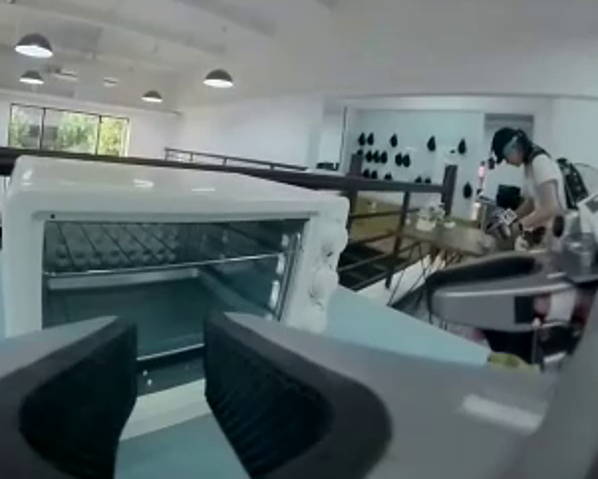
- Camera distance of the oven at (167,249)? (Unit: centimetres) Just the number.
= 52
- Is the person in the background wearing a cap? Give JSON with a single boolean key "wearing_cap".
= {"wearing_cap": true}
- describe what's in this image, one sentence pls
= A wrist camera view past dark gripper fingers shows a white toaster oven on a light blue surface, with a person in a cap standing by a table in the background of a bright room with hanging lamps.
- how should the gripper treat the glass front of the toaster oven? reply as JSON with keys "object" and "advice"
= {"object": "toaster oven glass front", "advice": "Approach slowly and avoid knocking or pressing hard on the glass, since it could crack."}
